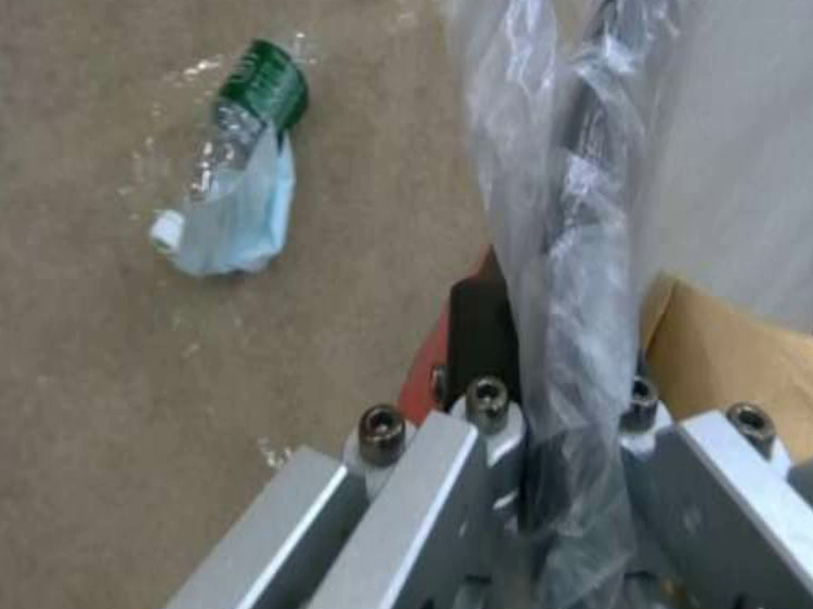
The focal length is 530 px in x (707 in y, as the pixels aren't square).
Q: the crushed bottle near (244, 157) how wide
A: 0.076 metres.
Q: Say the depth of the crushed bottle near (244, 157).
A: 0.397 metres.
